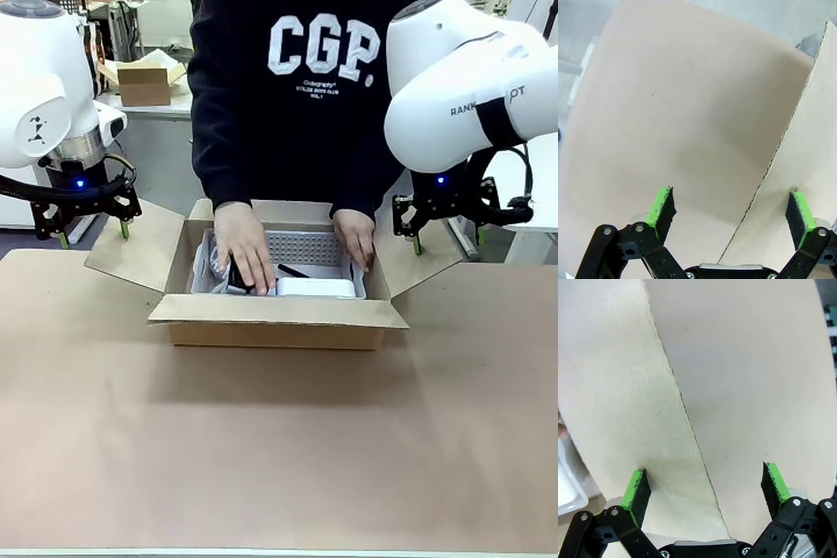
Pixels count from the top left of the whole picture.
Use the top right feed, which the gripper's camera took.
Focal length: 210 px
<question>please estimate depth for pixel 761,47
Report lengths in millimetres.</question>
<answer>around 256 mm</answer>
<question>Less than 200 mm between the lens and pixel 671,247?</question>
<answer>no</answer>
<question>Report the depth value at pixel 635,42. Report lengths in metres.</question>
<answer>around 0.278 m</answer>
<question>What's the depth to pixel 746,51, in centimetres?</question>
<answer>around 26.0 cm</answer>
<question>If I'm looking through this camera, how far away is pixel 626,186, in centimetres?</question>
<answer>around 30.7 cm</answer>
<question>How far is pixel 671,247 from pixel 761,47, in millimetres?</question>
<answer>around 330 mm</answer>
